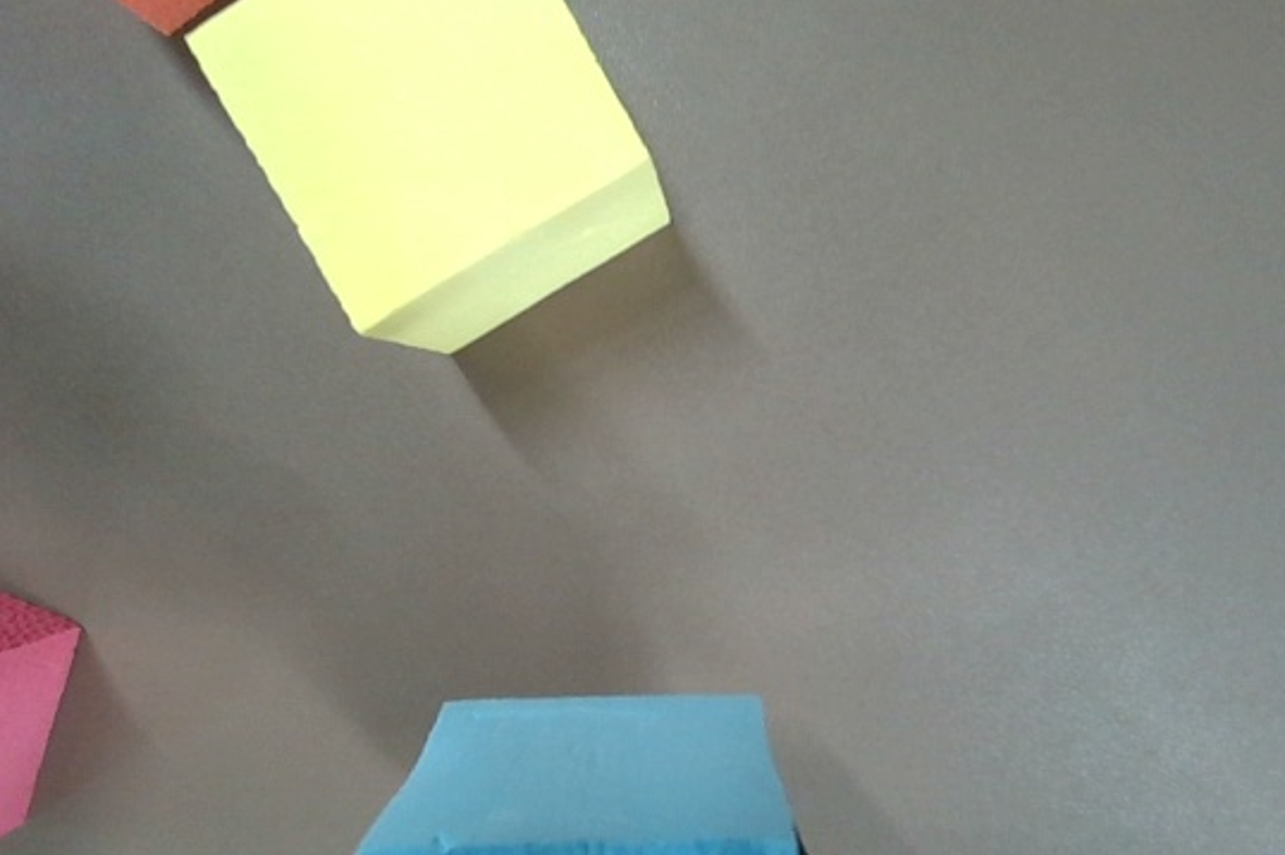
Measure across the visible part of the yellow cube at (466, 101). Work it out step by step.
True size ≈ 6.0 cm
Opposite edges: (285, 208), (582, 33)
Size in the image = √((582 - 285)² + (208 - 33)²) = 345 px
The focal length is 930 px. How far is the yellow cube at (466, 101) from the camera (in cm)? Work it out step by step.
Depth = focal length · true size / size in the image = 930 · 6.0 / 345 = 16.2 cm
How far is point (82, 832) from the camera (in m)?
0.251
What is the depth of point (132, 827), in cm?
24.9
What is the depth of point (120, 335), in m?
0.232
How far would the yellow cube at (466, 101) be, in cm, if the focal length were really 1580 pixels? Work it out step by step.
Depth = focal length · true size / size in the image = 1580 · 6.0 / 345 = 27.5 cm
